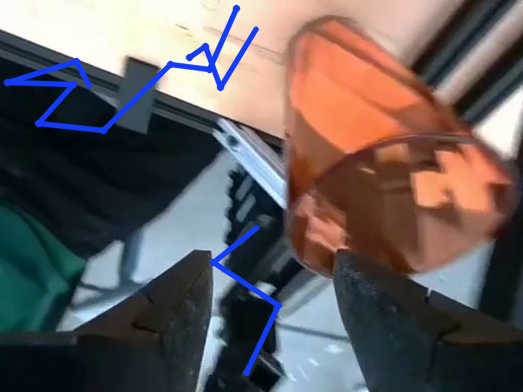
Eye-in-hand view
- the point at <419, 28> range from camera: 9.4 inches
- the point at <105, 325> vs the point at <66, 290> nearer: the point at <105, 325>
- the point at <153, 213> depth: 23.5 inches
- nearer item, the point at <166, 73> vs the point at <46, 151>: the point at <166, 73>
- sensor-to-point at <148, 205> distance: 22.8 inches
